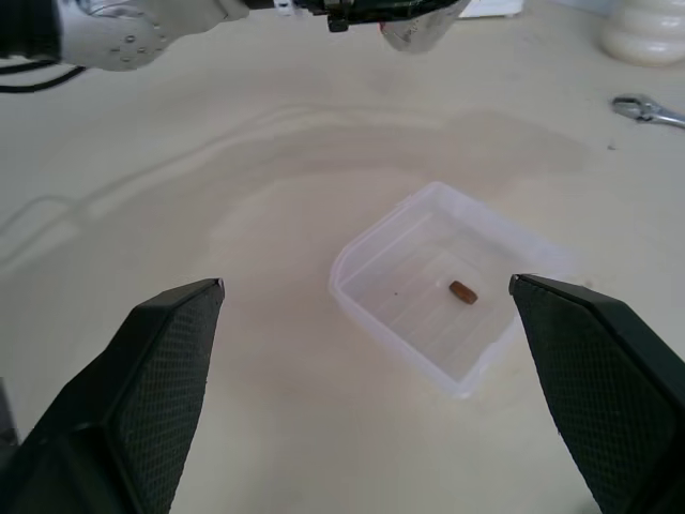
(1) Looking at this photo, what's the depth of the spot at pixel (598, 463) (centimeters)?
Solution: In camera coordinates, the spot at pixel (598, 463) has a depth of 6.9 cm.
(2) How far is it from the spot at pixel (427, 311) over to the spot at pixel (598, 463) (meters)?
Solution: Going straight from the spot at pixel (427, 311) to the spot at pixel (598, 463) covers 0.200 m.
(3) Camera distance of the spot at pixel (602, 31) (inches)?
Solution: From where the picture was taken, the spot at pixel (602, 31) is about 20.1 in away.
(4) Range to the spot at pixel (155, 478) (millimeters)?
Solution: The spot at pixel (155, 478) is at a depth of 65 mm.
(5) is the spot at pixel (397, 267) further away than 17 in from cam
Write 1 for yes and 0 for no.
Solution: 0
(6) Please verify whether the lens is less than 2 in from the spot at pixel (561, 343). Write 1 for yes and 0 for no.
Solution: 0
